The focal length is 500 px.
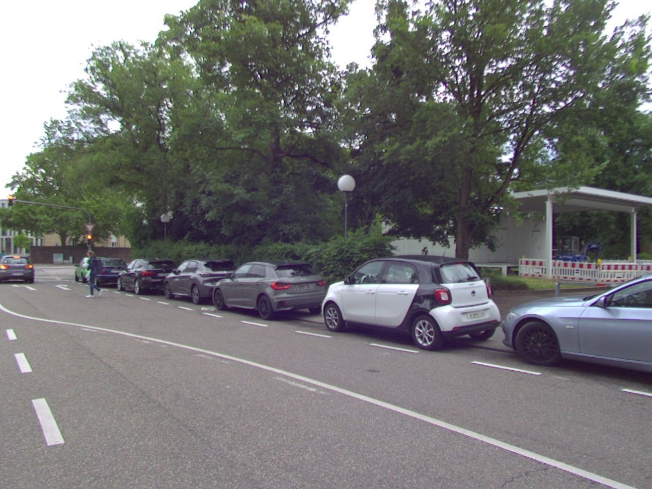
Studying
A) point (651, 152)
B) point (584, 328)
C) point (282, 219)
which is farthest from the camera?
point (651, 152)

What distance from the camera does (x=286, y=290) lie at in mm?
11985

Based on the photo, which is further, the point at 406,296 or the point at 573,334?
the point at 406,296

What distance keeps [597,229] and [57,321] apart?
149ft

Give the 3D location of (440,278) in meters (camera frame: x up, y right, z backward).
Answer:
(-0.56, 1.91, -8.55)

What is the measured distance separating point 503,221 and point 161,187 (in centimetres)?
1885

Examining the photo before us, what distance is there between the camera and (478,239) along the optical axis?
1977cm

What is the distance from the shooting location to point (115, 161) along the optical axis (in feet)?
94.2

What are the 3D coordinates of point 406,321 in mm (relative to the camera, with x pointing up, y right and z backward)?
(-1306, 1381, -8803)

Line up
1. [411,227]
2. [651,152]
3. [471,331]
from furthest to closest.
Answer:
[651,152] > [411,227] > [471,331]

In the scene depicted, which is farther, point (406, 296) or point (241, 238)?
point (241, 238)

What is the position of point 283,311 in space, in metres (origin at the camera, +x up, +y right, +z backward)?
(-1.54, -1.02, -11.86)

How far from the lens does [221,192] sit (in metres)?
18.4

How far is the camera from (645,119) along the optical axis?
14630 millimetres

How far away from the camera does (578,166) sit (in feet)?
53.7

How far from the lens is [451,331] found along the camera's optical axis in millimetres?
8183

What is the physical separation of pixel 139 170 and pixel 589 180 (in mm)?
23554

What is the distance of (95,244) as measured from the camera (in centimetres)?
7345

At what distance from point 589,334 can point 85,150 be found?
2731 cm

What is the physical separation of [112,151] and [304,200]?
641 inches

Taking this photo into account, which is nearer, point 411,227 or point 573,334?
point 573,334

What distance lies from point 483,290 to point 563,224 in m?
35.8

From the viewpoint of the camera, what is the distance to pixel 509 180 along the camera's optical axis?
54.8 ft
